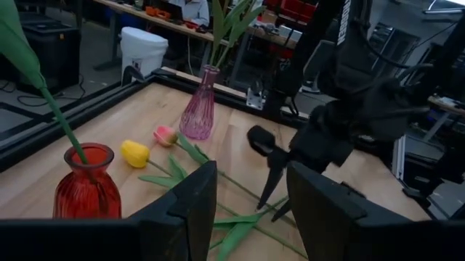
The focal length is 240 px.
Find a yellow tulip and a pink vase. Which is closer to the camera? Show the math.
Yellow tulip: pixel (134, 151), depth ≈ 35.4 cm
Pink vase: pixel (196, 124), depth ≈ 48.2 cm
Comparison: 35.4 < 48.2
Answer: yellow tulip
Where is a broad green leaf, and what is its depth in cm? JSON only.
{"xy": [178, 172], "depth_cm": 37.0}
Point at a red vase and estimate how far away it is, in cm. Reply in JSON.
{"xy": [88, 199], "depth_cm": 20.9}
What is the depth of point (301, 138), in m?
0.326
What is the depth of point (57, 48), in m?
1.889
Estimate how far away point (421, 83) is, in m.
0.629
